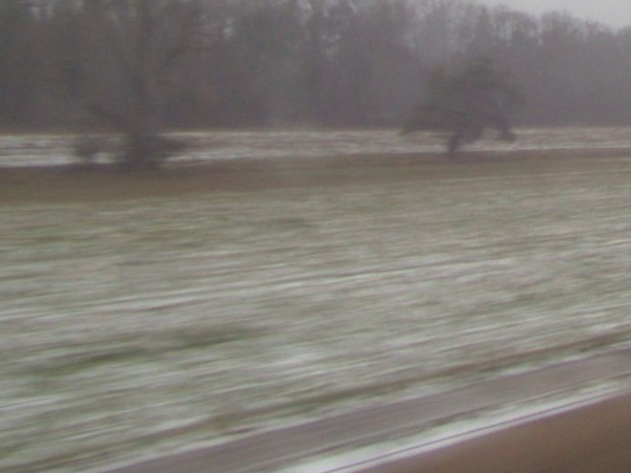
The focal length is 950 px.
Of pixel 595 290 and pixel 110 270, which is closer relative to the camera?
pixel 595 290

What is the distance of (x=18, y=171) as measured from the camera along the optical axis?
176ft

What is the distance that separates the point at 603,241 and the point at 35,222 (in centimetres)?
2094

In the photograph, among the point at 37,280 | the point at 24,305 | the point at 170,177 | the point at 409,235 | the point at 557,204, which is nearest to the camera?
the point at 24,305

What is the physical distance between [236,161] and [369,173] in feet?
36.7

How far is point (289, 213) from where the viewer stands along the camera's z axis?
132 feet

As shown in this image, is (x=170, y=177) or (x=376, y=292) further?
(x=170, y=177)

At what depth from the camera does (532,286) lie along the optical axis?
2440 cm

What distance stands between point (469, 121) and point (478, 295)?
49794 millimetres

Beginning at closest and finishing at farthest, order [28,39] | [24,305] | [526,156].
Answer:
[24,305]
[28,39]
[526,156]

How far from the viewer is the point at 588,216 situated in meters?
38.9

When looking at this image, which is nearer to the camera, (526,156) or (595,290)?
(595,290)

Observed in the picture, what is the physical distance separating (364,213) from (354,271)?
14032 millimetres

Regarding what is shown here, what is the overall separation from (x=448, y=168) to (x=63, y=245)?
3522 cm

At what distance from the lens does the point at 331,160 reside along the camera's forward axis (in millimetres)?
69718

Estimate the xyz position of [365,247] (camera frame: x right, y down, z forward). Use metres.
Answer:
(1.70, 0.31, 31.17)

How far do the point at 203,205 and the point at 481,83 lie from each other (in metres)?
35.6

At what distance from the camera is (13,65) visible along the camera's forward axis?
51.5 m

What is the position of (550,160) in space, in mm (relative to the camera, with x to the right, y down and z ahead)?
(18613, -5711, 73478)

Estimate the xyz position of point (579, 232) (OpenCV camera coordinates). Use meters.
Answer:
(9.76, -0.06, 34.33)

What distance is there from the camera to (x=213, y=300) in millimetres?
23021

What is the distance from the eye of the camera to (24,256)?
2968 centimetres

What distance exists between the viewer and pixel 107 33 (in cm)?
5592
